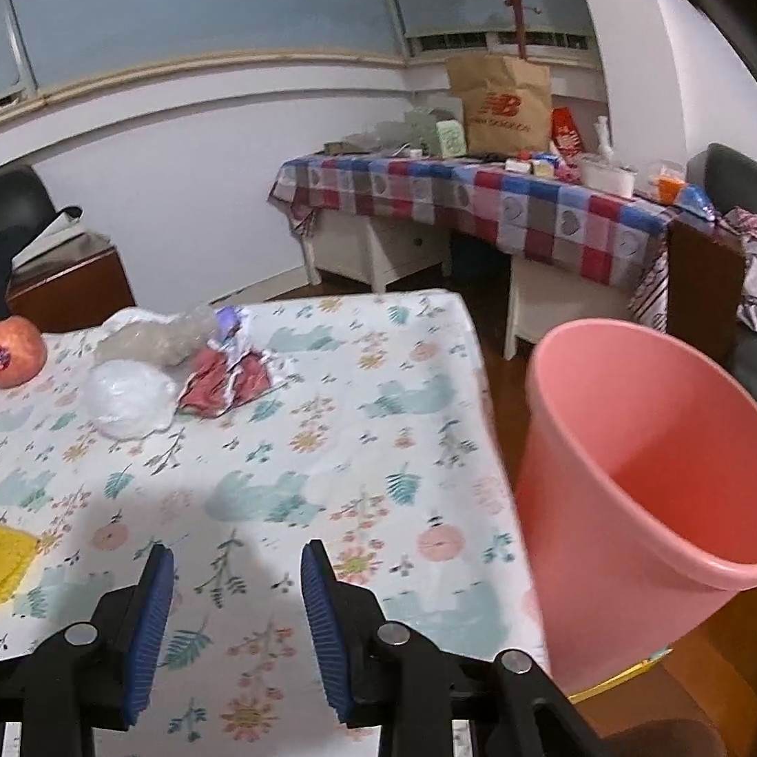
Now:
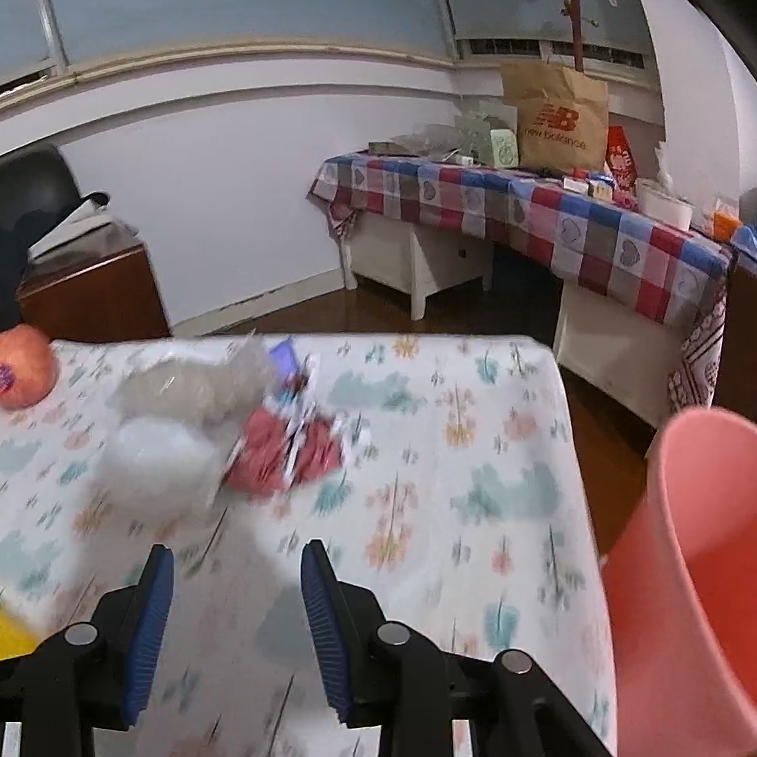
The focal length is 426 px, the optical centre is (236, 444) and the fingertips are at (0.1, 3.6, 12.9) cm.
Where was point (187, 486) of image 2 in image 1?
[151, 410]
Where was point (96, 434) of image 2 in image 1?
[80, 394]
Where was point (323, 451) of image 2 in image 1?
[254, 375]
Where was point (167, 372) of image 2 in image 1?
[133, 330]
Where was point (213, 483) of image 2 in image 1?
[171, 407]
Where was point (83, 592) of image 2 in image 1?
[73, 497]
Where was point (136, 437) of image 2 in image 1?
[110, 375]
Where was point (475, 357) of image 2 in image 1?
[389, 306]
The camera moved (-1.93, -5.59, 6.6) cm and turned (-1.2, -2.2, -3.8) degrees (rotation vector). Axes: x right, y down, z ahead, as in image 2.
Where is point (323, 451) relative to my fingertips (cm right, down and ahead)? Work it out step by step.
Same point in image 1: (254, 375)
Lens distortion: small
Without the rotation = (254, 375) rotated by (1.2, 2.2, 3.8) degrees = (275, 368)
Disparity in y = 368 - 451 = -83 px
Pixels from centre = 368 - 444 = -76 px
Depth = (focal length * move down - pixels from centre * move ahead) / disparity = (426 * (-5.59) - (-76) * 6.6) / (-83) = (-2381.34 - (-501.6)) / (-83) = -1879.74 / (-83) = 22.6 cm
Right of the camera = (x - centre x) * depth / focal length = (323 - 236) * 22.6 / 426 = 4.6 cm
Down from the camera = (y - centre y) * depth / focal length = (451 - 444) * 22.6 / 426 = 0.4 cm
Offset = (right, down, depth) - fingertips = (4.6, 0.4, 22.6) - (0.1, 3.6, 12.9) = (4.5, -3.2, 9.7) cm
Between the fingers? no
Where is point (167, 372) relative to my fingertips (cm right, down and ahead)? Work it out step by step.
Same point in image 1: (133, 330)
Lens distortion: too large to triangulate
Depth by eye ≈ 24.5 cm
Right of the camera = (x - centre x) * depth / focal length = (167 - 236) * 24.5 / 426 = -4.0 cm
Down from the camera = (y - centre y) * depth / focal length = (372 - 444) * 24.5 / 426 = -4.1 cm
Offset = (right, down, depth) - fingertips = (-4.0, -4.1, 24.5) - (0.1, 3.6, 12.9) = (-4.1, -7.7, 11.6) cm
Between the fingers? no
